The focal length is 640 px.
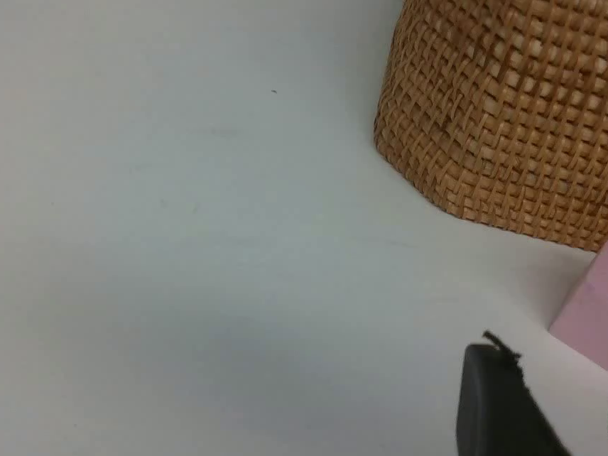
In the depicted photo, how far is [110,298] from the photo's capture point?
0.800 feet

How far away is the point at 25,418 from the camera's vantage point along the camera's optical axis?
0.677 ft

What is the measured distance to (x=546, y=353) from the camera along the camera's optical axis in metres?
0.26

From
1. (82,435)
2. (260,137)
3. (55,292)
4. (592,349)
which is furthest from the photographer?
(260,137)

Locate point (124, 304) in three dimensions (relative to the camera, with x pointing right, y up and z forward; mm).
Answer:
(-67, -29, 243)

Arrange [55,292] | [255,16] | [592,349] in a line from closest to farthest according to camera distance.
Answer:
[55,292]
[592,349]
[255,16]

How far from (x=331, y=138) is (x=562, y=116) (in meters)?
0.12

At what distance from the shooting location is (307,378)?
0.23 m

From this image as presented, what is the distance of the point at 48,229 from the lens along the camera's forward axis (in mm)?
262

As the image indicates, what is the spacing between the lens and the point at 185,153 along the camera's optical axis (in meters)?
0.31

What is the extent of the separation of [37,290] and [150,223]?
5.4 centimetres

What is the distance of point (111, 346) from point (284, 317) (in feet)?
0.21

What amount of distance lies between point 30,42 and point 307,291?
0.704 ft

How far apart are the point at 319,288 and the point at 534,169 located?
11.0cm

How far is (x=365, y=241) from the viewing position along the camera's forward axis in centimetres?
29.1

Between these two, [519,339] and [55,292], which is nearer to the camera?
[55,292]

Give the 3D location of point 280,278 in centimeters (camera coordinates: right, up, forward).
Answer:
(-1.0, -2.1, 26.6)

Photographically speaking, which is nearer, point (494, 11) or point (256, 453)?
point (256, 453)

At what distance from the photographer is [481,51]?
10.35 inches

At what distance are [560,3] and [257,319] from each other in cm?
16.4

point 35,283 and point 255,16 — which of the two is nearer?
point 35,283

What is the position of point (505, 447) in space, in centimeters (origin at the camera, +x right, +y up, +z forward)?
(2.5, -2.8, 8.1)

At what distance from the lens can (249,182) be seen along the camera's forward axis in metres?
0.30
